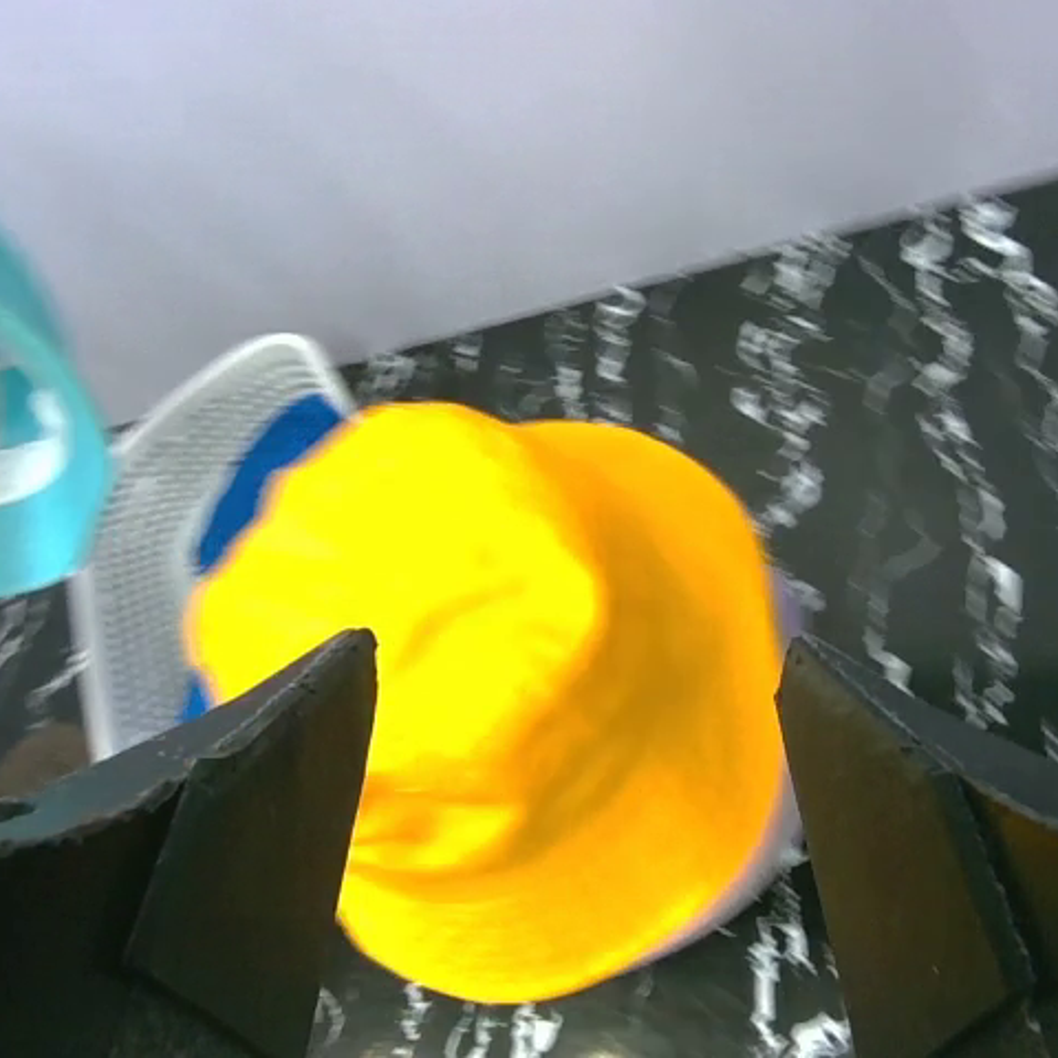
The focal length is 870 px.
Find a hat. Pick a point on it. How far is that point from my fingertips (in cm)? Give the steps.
Where the fingertips would meet: at (569, 651), depth ≈ 14.9 cm
Hat: at (558, 583), depth ≈ 25.2 cm
Ahead = object depth - fingertip depth = 25.2 - 14.9 = 10.3 cm
Right of the fingertips ≈ -0.4 cm
Down from the fingertips ≈ -0.6 cm
Distance = √(ahead² + right² + down²) = √(10.3² + (-0.4)² + (-0.6)²) = 10.3 cm
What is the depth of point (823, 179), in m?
0.570
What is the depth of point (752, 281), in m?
0.609
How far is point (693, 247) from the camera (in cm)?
62.8
